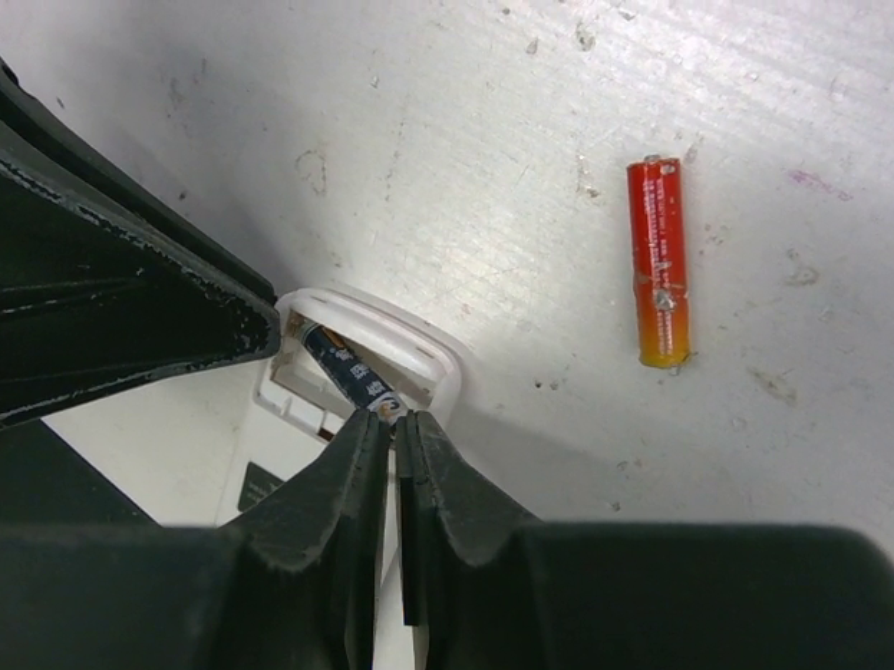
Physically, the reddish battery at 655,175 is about 43mm in length.
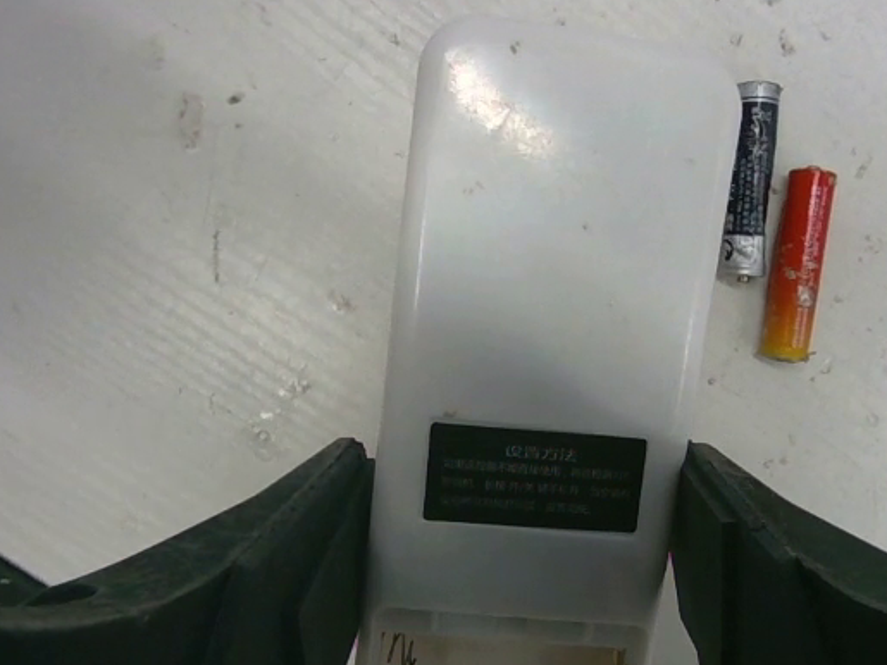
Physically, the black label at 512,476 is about 36mm in length.
